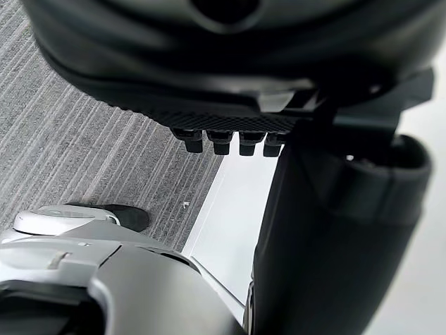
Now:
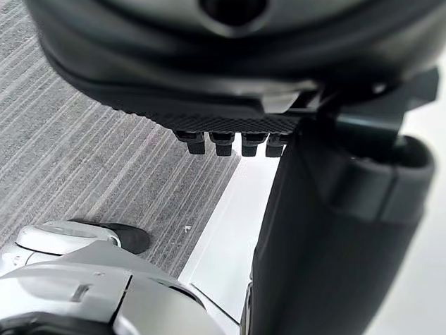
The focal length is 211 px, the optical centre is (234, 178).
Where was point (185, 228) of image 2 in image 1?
[184, 204]
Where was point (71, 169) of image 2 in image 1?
[59, 153]
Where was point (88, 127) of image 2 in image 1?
[70, 107]
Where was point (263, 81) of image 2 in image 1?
moved
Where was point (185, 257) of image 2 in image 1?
[186, 232]
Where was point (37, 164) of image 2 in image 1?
[24, 151]
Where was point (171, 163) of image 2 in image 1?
[162, 139]
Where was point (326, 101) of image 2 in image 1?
on the gripper
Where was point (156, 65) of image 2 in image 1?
on the gripper
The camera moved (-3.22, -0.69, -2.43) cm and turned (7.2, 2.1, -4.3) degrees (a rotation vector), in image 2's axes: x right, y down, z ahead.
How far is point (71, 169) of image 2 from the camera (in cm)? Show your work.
In image 1: (59, 153)
Lens distortion: small
With the camera's turn undone = (59, 153) rotated by (-7.2, -2.1, 4.3) degrees = (49, 166)
Disparity in x = 49 - 71 = -22 px
Pixels from centre = 49 - 234 = -185 px
Depth = (focal length * move right - pixels from centre * move ahead) / disparity = (211 * (-3.22) - (-185) * (-2.43)) / (-22) = (-679.42 - 449.55) / (-22) = -1128.97 / (-22) = 51.3 cm
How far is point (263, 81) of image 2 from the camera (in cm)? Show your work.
In image 1: it moved, so can't triangulate
Estimated depth ~ 5.1 cm
